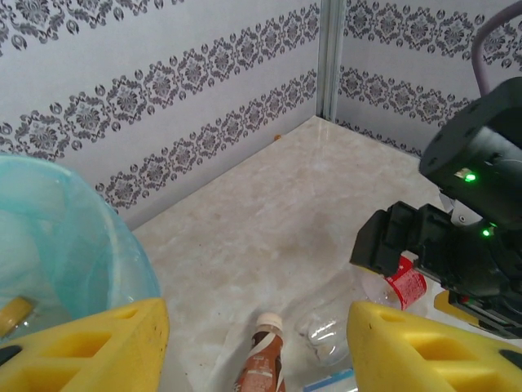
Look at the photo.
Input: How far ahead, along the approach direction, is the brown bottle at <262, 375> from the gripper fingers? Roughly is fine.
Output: 14 centimetres
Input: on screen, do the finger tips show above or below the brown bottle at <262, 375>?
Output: above
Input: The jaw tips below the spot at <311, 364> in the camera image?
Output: no
